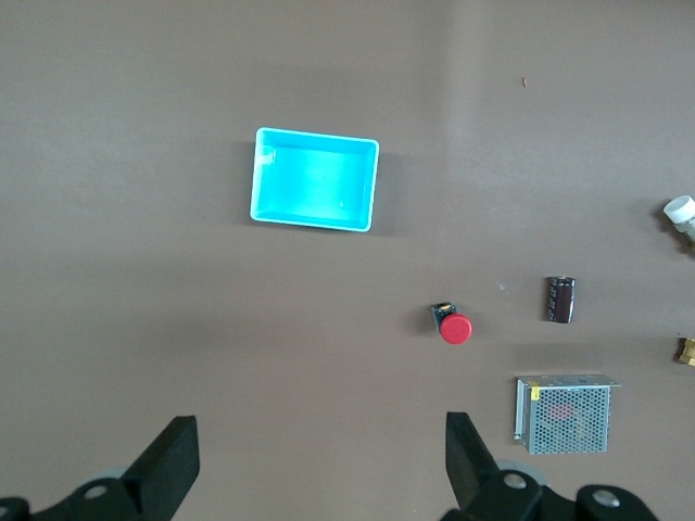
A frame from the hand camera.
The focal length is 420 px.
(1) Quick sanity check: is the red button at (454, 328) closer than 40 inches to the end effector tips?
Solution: yes
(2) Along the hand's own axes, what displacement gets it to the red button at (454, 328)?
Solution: right 5.4 inches / down 1.8 inches / forward 13.8 inches
